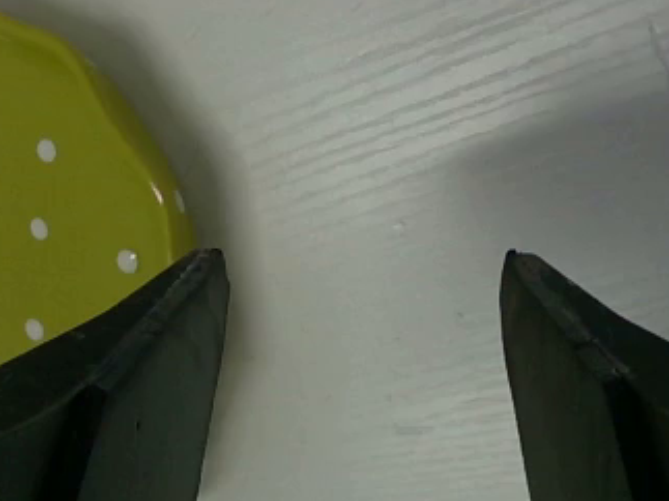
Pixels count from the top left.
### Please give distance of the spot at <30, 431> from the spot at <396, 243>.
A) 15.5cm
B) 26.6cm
A) 15.5cm

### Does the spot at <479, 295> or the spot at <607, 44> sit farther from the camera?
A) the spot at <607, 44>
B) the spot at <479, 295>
B) the spot at <479, 295>

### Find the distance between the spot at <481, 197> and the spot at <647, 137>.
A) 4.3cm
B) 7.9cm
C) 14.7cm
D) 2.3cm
A) 4.3cm

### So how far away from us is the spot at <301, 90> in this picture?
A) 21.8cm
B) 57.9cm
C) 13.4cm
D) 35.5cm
A) 21.8cm

